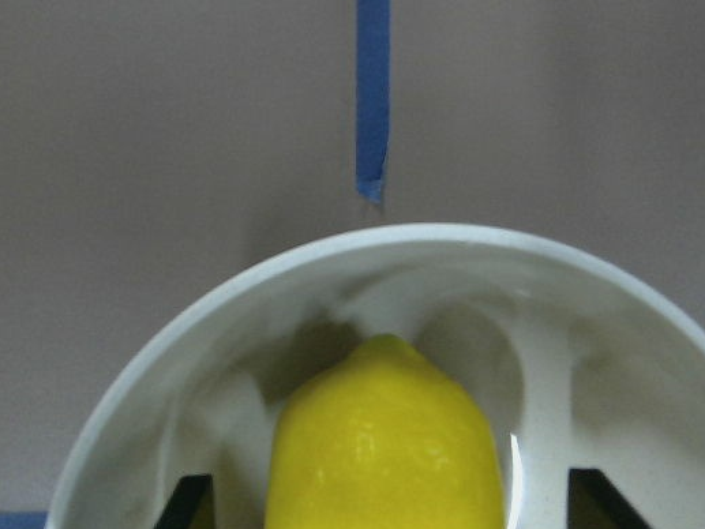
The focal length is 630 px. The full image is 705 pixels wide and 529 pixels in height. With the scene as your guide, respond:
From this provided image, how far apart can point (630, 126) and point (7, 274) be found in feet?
0.63

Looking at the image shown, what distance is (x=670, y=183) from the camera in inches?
7.64

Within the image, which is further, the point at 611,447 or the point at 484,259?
the point at 611,447

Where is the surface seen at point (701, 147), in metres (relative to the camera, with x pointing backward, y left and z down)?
(-0.194, -0.106, -0.035)

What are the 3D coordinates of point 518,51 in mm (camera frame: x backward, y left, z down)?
(-189, -49, -63)

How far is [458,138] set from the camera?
0.624 ft

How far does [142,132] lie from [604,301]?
13.4cm

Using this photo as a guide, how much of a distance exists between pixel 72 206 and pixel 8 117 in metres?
0.03

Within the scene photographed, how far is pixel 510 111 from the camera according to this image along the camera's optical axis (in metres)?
0.19

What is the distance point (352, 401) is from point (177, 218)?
0.269ft

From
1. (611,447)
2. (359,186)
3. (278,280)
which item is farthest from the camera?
(359,186)

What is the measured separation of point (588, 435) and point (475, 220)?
6.8cm

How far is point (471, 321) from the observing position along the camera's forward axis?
18.2 centimetres

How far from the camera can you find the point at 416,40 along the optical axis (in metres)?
0.19

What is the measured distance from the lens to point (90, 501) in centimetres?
12.8

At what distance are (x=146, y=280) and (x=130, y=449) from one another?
6.3 centimetres

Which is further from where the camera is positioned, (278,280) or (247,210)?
(247,210)

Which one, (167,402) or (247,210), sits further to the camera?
(247,210)

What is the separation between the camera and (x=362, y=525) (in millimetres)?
134

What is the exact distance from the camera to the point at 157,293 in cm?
18.9

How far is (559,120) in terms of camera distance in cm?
19.1

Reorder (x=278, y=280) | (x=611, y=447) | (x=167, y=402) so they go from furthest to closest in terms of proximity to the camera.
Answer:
(x=611, y=447), (x=167, y=402), (x=278, y=280)

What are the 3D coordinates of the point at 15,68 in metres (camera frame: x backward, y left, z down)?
(-0.183, 0.098, -0.057)
